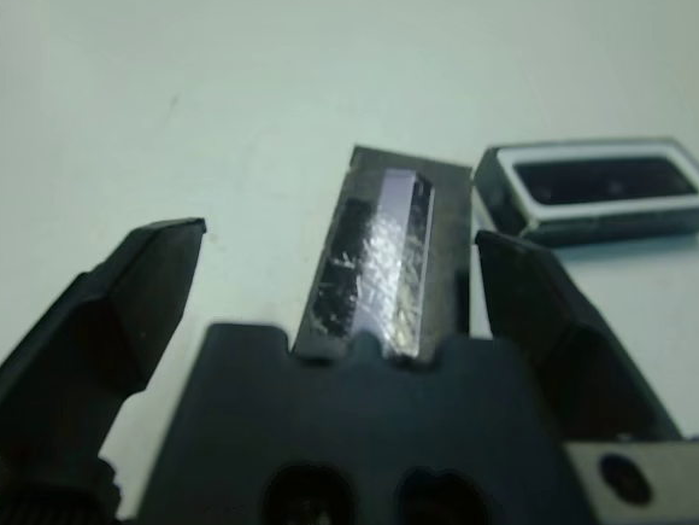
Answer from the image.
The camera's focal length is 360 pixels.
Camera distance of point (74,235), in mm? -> about 154 mm
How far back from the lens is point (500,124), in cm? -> about 21.7 cm
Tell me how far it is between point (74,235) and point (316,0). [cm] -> about 26.1 cm
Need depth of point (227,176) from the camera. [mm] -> about 180 mm
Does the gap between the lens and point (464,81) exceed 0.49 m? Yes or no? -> no
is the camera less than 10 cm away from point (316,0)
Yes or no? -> no
